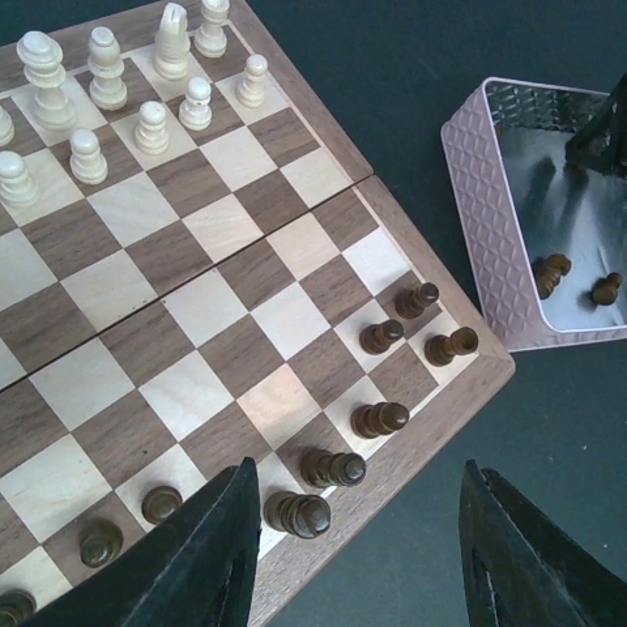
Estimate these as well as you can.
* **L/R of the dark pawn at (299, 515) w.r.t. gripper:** left
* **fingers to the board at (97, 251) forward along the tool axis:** 5.8 inches
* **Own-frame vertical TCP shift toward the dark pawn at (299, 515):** down
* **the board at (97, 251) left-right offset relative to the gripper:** left by 4.8 inches
